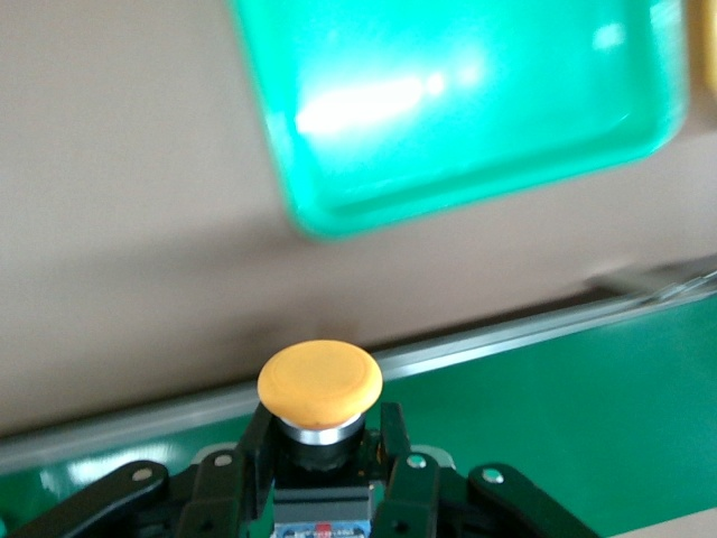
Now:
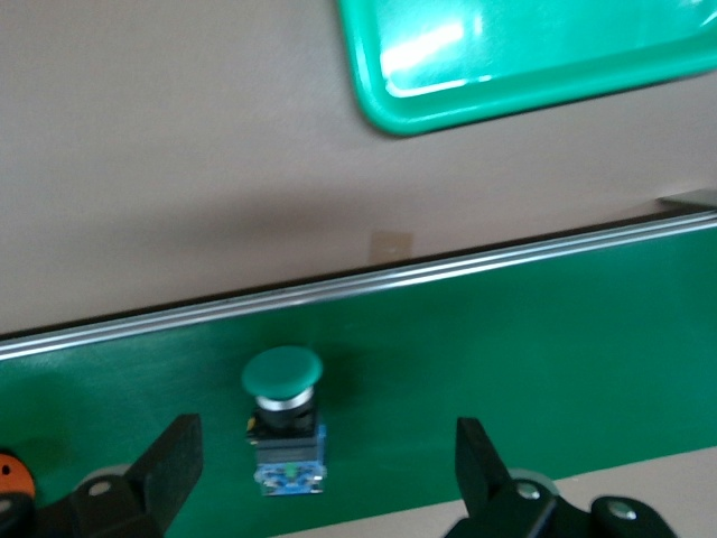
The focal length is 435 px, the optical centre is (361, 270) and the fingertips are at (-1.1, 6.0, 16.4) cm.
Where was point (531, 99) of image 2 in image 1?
[457, 195]
